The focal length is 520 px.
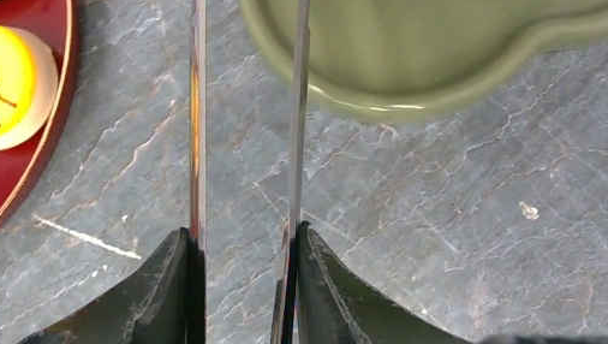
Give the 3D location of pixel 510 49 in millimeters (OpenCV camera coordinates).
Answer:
(100, -60, 266)

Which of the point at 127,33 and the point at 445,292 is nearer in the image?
the point at 445,292

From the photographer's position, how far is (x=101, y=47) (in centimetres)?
29.1

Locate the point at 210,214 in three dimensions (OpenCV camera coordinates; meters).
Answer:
(-0.050, 0.023, 0.275)

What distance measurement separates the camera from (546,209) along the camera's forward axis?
0.874 feet

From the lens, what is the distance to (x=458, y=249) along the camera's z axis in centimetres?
26.6

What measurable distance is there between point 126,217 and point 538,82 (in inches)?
8.89

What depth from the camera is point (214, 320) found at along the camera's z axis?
0.267m

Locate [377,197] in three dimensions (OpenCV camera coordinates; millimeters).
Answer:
(37, 13, 271)

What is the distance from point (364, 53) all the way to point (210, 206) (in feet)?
0.371

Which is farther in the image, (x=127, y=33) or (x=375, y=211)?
(x=127, y=33)

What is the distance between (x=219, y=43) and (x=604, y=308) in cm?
23.5

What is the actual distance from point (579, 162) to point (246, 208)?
16.7cm

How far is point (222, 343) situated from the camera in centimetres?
26.6

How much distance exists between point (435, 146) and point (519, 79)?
5.3cm

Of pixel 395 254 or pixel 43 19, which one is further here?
pixel 43 19

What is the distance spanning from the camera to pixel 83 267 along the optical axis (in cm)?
27.5

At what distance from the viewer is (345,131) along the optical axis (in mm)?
277

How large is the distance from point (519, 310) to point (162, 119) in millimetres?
207

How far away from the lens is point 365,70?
10.64 inches

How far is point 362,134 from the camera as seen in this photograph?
276mm
